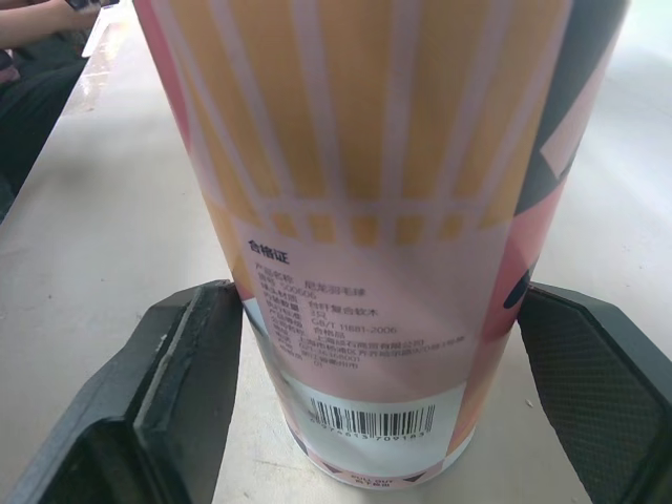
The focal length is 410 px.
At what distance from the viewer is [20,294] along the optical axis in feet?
0.564

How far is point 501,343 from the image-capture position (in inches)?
3.04

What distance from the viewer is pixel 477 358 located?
7.2 centimetres

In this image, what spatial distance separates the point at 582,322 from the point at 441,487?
0.193 ft

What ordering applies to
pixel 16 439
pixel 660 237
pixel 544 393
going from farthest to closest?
pixel 660 237
pixel 16 439
pixel 544 393

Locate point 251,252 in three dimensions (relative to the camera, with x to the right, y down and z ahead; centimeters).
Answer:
(-1.2, 0.0, 6.0)

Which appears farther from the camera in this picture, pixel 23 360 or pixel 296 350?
pixel 23 360

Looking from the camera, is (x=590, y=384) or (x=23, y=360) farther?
(x=23, y=360)

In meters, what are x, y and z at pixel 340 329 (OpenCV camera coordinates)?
(0.001, 0.011, 0.061)

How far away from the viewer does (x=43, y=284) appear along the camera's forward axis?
17.5cm

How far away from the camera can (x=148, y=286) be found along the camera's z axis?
16.9 centimetres

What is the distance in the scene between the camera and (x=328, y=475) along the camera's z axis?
0.349 ft

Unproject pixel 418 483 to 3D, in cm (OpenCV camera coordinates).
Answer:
(2.0, 5.7, 10.1)

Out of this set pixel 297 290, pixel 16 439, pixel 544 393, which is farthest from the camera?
pixel 16 439

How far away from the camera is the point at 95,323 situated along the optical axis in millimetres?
157

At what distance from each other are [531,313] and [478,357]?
0.065 feet

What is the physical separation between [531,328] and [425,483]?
0.050 m

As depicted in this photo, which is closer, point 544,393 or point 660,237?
point 544,393

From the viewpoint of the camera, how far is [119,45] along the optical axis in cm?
44.4

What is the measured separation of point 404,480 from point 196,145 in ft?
0.282

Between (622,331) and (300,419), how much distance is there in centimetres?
6.4

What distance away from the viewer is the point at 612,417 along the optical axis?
62 mm
